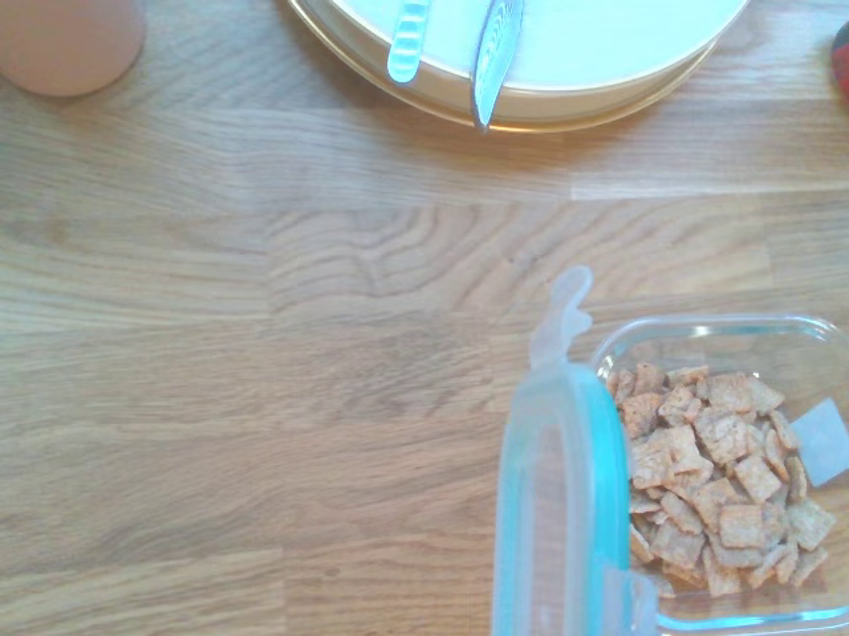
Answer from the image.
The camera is 36 cm above the work surface.
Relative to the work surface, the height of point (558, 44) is 5 cm.
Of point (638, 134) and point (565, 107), point (565, 107) is higher.
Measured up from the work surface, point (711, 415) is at 2 cm.
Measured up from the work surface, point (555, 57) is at 5 cm.
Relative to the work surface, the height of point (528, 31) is 5 cm.
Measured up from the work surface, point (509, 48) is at 5 cm.
